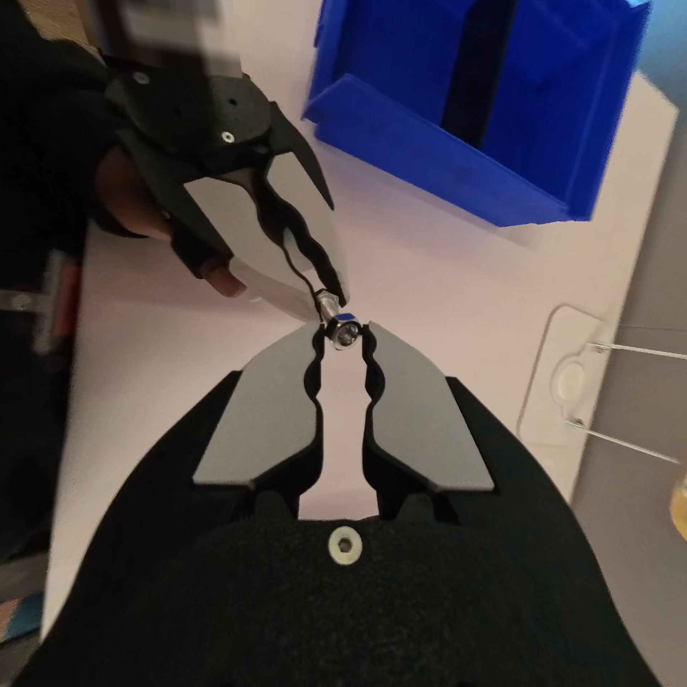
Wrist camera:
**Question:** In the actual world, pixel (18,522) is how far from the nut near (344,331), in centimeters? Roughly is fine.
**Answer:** Approx. 30 centimeters

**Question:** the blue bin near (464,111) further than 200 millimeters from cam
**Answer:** Yep

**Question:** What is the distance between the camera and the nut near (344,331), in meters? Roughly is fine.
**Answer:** Approx. 0.14 meters

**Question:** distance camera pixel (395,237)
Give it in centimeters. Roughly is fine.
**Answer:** Approx. 33 centimeters

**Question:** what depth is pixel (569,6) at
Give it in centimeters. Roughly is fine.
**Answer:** Approx. 28 centimeters

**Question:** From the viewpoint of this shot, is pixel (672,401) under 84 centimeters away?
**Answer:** Yep

